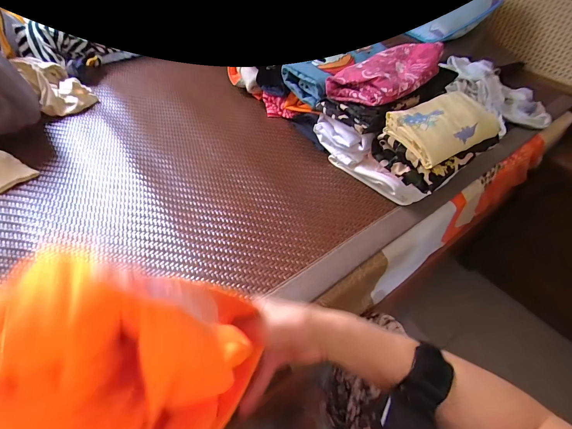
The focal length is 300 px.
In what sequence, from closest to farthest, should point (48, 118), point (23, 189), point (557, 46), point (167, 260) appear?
point (167, 260) < point (23, 189) < point (48, 118) < point (557, 46)

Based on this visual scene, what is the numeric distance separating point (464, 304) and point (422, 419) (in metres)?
1.233

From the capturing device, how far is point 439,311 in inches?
57.66

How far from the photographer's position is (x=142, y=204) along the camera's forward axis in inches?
20.35

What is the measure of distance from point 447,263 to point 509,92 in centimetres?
71.9

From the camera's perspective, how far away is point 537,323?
3.261 ft

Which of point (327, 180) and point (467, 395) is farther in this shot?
point (327, 180)

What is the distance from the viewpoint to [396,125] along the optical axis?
47.3 cm

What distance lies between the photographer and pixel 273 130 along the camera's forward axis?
0.688m

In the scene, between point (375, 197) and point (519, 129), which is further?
point (519, 129)

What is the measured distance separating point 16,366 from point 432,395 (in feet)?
1.014

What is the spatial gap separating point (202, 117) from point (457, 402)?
27.85 inches

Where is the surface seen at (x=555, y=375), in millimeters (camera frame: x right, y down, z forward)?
(940, 560, 1050)

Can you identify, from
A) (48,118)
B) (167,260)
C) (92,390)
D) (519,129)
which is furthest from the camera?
(519,129)

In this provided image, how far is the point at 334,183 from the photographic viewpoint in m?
0.569

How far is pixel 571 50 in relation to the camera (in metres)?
0.930

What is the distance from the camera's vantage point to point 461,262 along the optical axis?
1191 millimetres

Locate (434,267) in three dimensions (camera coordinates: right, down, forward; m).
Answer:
(0.667, 0.239, 1.352)

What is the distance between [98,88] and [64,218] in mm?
446

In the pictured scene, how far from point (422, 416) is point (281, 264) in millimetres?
238

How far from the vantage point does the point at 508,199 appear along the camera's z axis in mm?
900

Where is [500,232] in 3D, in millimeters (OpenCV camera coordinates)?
(692, 59, 973)

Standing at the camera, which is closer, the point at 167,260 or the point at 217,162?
the point at 167,260
